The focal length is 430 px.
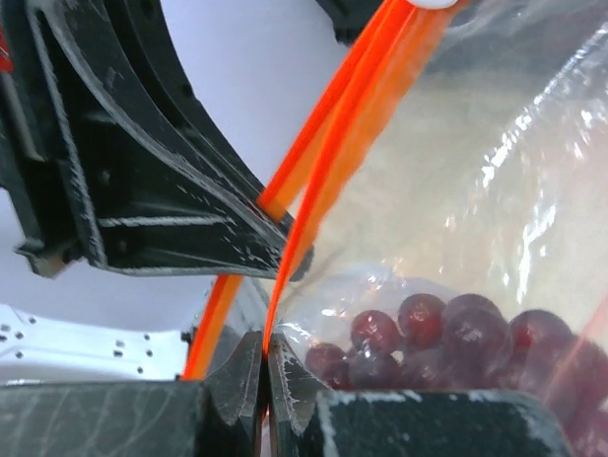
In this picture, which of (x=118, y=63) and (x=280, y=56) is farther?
(x=280, y=56)

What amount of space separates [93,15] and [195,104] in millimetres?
46

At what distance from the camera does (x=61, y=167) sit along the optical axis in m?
0.144

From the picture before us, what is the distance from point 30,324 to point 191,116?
0.350m

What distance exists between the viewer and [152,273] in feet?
0.546

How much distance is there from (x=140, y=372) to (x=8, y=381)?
11.9cm

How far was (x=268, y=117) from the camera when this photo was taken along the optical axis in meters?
0.665

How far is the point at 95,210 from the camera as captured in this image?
0.496 ft

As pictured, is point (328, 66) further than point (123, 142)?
Yes

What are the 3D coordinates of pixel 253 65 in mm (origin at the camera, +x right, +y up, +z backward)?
(-74, 237, -623)

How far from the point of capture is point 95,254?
0.530ft

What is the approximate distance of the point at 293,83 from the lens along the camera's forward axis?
0.656 m

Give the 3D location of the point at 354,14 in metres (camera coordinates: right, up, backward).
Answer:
(0.063, 0.272, -0.551)

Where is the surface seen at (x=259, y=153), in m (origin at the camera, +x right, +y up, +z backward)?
(-0.072, 0.120, -0.684)

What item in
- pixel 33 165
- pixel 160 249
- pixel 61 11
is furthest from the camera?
pixel 160 249

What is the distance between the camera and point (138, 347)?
0.420 m

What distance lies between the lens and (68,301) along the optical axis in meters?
0.667

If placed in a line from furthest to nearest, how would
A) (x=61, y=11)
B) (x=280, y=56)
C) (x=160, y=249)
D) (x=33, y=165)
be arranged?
(x=280, y=56) > (x=160, y=249) > (x=33, y=165) > (x=61, y=11)

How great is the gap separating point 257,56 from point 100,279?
429 mm

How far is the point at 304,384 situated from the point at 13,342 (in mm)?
398

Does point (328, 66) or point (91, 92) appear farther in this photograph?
point (328, 66)

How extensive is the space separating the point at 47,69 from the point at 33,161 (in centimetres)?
3.5

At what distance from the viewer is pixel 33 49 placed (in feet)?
0.400
